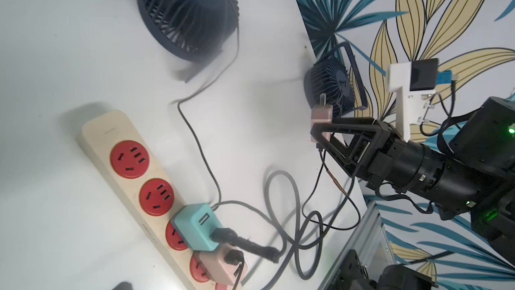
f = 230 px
Q1. If the arm is centered on the teal adapter seen at <197, 229> and needs to be centered on the pinkish-brown plug seen at <322, 117>, does it move right or left in the camera view?
A1. right

Q2. A helper must lay a rope straight from the camera to one object. Which requires the longest rope, the teal adapter seen at <197, 229> or the pinkish-brown plug seen at <322, 117>?
A2. the pinkish-brown plug

Q3. Suppose the teal adapter seen at <197, 229> is rotated so it points at the pinkish-brown plug seen at <322, 117>. Does it then point right or left in the camera's view?
A3. right

Q4. If each object's y is its pixel distance from the top edge of the image, which is nearer zero, the pinkish-brown plug seen at <322, 117> or the teal adapter seen at <197, 229>?
A4. the pinkish-brown plug

Q5. Would the teal adapter seen at <197, 229> need a longer hook than the pinkish-brown plug seen at <322, 117> to pull it in to the camera?
A5. no

